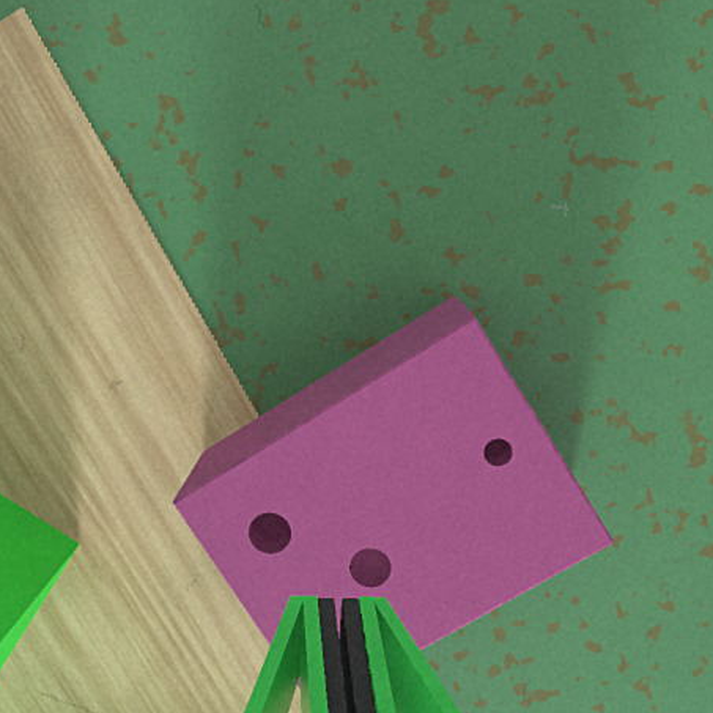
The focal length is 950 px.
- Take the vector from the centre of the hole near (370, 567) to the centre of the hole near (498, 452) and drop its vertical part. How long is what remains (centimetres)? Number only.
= 3.1
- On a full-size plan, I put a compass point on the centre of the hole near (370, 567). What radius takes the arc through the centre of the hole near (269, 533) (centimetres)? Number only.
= 1.9
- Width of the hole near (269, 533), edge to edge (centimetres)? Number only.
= 0.8
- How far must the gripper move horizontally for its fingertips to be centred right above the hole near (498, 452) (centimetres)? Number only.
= 2.8
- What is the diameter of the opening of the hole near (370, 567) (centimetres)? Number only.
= 0.8
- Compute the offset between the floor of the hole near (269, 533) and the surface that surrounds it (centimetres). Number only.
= 0.7
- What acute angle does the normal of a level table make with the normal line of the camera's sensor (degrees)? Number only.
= 10
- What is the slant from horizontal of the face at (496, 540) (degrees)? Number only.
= 0
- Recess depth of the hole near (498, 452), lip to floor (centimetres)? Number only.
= 0.6
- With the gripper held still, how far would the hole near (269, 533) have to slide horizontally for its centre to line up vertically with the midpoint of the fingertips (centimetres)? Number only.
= 1.6
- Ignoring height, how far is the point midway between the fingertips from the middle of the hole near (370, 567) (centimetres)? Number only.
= 1.5
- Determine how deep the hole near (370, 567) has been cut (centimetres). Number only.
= 0.4
